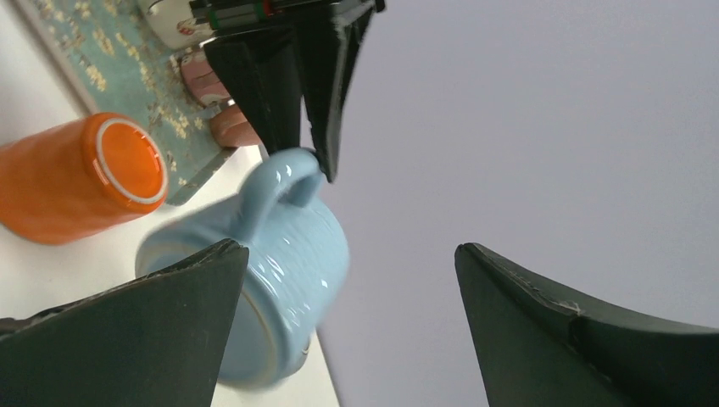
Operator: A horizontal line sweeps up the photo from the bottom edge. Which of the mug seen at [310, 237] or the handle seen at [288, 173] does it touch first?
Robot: The mug.
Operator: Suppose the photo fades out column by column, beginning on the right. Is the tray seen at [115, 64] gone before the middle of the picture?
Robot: No.
